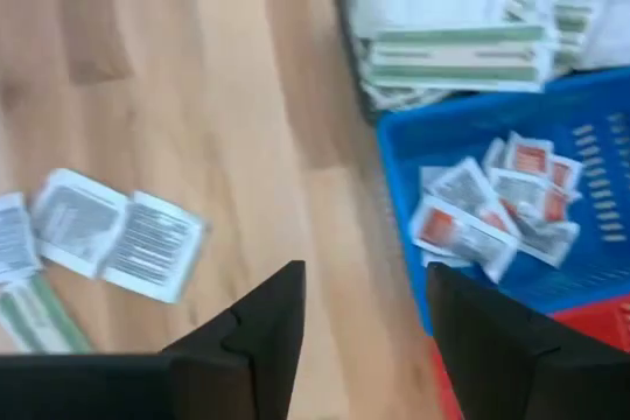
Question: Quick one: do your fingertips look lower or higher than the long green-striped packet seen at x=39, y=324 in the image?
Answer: higher

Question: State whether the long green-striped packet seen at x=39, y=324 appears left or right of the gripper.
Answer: left

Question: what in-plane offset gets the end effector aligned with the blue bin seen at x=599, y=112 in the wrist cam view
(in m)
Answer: right 0.149 m, up 0.032 m

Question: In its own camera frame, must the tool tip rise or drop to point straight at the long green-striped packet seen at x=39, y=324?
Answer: down

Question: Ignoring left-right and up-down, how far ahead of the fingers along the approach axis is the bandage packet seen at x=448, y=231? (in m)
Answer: approximately 0.117 m

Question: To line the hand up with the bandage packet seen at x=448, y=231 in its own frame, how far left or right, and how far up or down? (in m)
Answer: right 0.061 m, down 0.037 m

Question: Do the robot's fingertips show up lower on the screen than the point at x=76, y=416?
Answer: no

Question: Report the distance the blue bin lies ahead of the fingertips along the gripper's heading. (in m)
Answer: approximately 0.136 m

